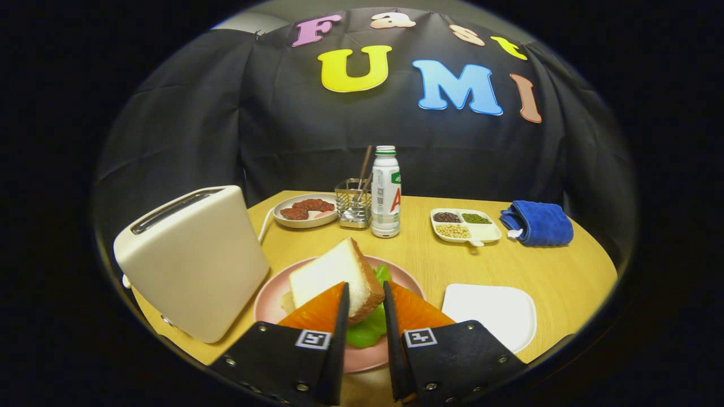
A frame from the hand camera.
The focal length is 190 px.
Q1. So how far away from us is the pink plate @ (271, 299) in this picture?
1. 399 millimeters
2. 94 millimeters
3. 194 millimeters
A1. 3. 194 millimeters

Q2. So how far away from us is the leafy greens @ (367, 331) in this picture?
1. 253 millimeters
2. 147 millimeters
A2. 2. 147 millimeters

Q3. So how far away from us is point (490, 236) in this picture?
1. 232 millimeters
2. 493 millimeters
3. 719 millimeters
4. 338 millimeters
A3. 4. 338 millimeters

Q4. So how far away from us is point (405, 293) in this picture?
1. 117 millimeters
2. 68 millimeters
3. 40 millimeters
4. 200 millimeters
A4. 1. 117 millimeters

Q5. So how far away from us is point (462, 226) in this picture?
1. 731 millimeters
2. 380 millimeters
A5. 2. 380 millimeters

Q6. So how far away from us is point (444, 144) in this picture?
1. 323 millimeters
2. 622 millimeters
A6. 2. 622 millimeters

